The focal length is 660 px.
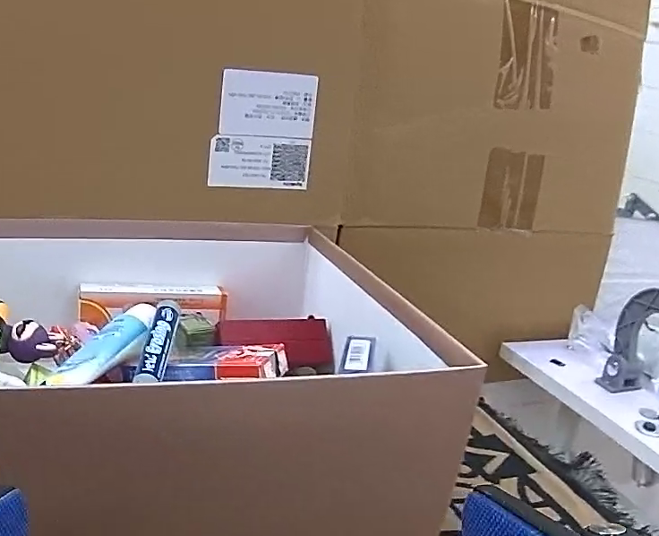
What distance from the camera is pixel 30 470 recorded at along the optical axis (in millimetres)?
243

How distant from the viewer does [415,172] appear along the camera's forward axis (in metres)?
0.570

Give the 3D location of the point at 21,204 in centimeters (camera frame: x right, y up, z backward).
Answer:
(-22.4, 5.0, -45.7)

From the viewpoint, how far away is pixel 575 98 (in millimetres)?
612

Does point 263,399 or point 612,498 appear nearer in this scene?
point 263,399

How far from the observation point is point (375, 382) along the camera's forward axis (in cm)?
29.3

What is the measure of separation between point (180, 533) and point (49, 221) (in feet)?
0.921

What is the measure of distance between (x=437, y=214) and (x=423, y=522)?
0.318 meters

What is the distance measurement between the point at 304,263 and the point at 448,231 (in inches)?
5.61

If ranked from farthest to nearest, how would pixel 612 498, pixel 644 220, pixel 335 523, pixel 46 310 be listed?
pixel 644 220 → pixel 46 310 → pixel 612 498 → pixel 335 523

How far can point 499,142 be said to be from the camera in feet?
1.947

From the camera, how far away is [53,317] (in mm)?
485

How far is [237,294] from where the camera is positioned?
0.534 metres

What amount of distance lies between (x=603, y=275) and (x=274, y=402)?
583mm

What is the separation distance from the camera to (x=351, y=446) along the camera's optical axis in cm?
29.8

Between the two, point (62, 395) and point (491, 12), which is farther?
point (491, 12)

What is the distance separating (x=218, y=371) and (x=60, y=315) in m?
0.181

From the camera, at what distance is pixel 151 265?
0.505m

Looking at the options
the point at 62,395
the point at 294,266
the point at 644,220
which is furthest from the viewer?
the point at 644,220

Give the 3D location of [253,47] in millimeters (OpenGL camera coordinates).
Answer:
(-53, 165, -482)

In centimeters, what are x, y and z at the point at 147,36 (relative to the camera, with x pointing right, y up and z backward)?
(-12.7, 16.9, -45.1)

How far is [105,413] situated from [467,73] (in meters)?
0.436

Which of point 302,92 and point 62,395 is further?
point 302,92
